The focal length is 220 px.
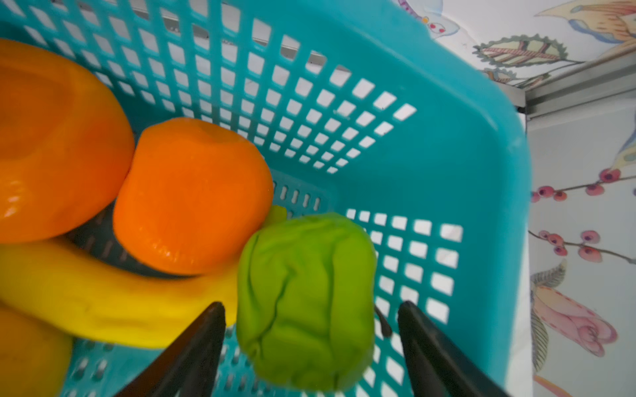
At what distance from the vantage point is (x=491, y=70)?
260 mm

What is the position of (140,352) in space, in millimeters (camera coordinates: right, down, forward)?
(-102, 93, 134)

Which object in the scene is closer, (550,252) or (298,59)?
(298,59)

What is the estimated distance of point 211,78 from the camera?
104 millimetres

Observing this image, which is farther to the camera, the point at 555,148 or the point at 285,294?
the point at 555,148

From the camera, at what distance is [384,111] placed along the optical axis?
96 millimetres

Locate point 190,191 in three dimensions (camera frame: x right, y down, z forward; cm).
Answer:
(-5.1, 0.1, 9.6)

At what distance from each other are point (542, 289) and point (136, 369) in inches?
17.24

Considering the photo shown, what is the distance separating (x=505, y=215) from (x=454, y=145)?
0.030 m

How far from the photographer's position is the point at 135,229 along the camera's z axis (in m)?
0.091

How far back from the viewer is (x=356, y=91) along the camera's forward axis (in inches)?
3.60

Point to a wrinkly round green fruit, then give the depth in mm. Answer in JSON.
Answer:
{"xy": [306, 303], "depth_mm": 79}

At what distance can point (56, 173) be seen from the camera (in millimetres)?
85

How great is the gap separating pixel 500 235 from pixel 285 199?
0.119 metres

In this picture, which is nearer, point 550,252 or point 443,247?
point 443,247

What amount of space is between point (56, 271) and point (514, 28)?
0.369 m

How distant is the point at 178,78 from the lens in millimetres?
108

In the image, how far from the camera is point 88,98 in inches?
3.74
